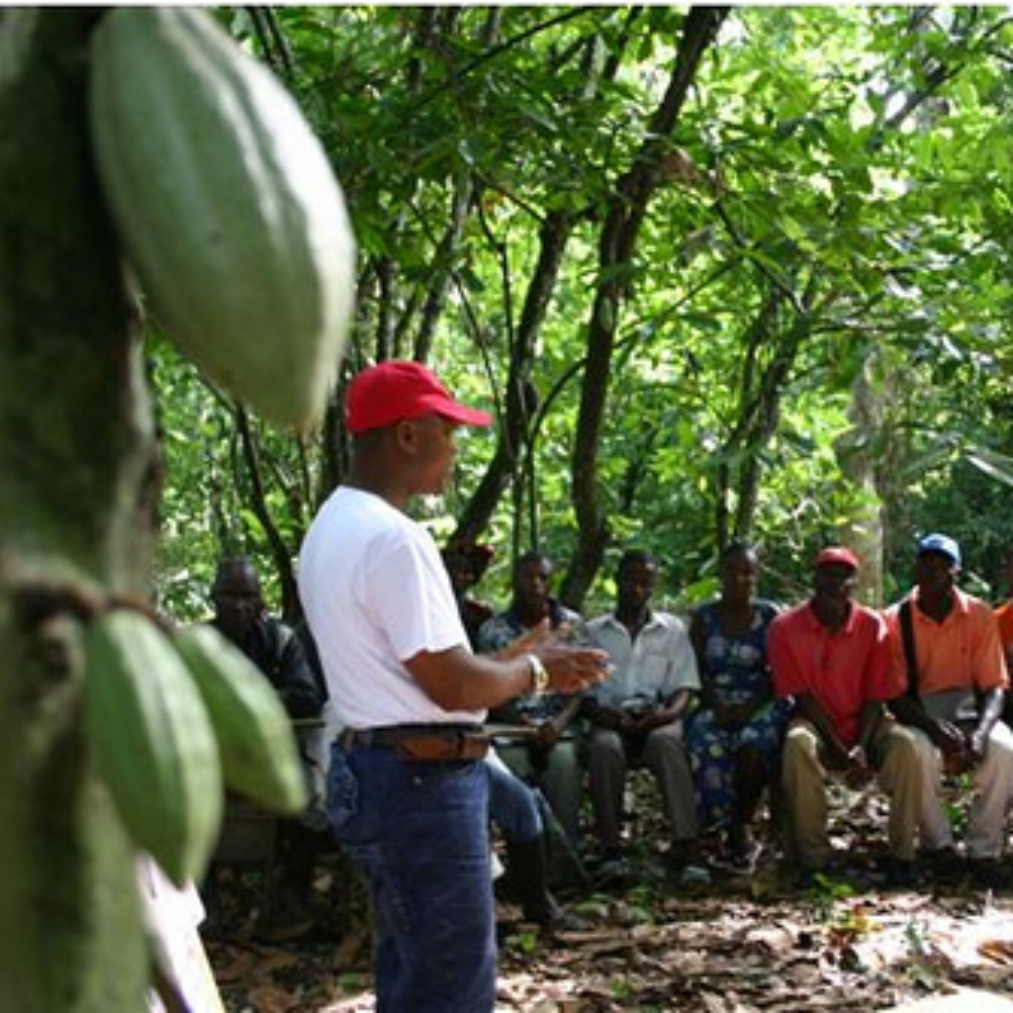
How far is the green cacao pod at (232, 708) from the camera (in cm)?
61.3
